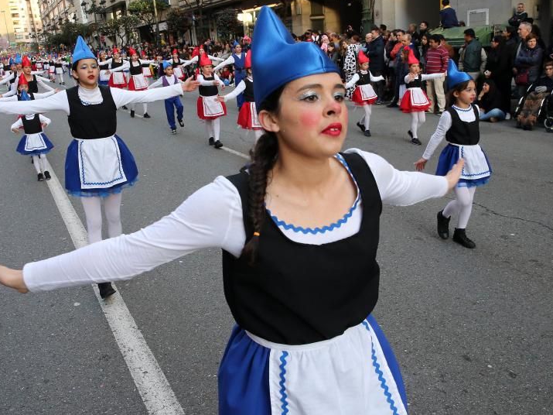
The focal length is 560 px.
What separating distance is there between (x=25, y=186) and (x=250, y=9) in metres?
32.5

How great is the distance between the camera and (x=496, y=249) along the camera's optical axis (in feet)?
17.3

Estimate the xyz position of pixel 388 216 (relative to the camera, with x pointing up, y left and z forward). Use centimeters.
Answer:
(-10, -129, 638)

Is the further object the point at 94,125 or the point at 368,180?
the point at 94,125

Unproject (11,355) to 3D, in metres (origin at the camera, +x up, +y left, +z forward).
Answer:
(-1.04, 1.86, 3.93)

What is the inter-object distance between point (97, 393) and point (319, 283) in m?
2.34

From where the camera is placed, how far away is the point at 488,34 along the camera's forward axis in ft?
47.2

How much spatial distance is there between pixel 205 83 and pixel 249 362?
671cm

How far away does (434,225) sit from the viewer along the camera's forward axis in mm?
6051

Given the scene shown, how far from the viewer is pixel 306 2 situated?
107ft

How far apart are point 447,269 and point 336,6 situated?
3098 cm

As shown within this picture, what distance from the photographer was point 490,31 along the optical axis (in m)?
14.7

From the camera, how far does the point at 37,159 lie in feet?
30.4

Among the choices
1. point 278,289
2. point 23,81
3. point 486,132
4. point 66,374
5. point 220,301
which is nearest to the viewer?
point 278,289

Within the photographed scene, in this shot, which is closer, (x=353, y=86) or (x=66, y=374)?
(x=66, y=374)

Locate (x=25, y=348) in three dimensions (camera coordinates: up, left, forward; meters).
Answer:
(-1.01, 1.80, 4.01)

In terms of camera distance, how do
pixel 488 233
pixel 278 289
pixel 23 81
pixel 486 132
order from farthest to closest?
pixel 486 132 > pixel 23 81 > pixel 488 233 > pixel 278 289

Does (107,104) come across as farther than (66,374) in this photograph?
Yes

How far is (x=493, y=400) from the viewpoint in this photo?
3123 mm

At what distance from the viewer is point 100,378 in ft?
11.7

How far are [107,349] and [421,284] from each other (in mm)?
2523

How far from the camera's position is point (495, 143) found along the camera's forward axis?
997cm

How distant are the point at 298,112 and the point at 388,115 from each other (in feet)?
41.4
